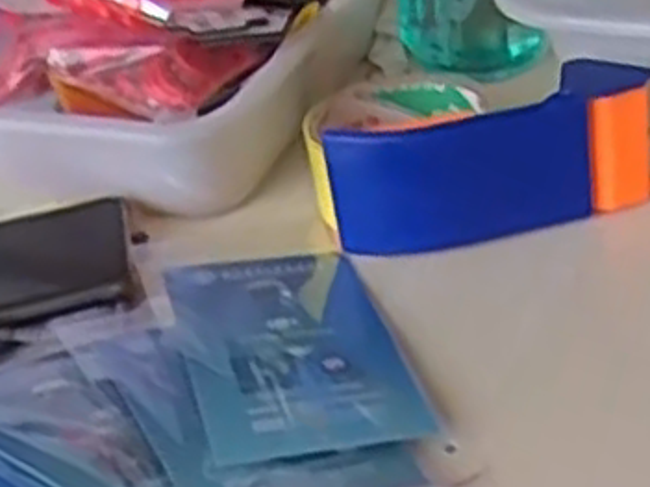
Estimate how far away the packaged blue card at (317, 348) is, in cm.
46.3
